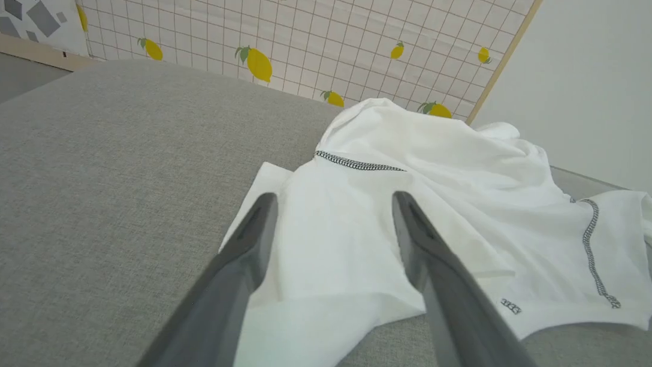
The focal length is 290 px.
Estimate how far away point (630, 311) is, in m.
0.222
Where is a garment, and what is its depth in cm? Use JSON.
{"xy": [450, 168], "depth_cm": 31.3}
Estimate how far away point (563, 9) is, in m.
0.857
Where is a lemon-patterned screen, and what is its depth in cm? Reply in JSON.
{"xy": [300, 23], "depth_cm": 82.1}
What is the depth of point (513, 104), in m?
1.053
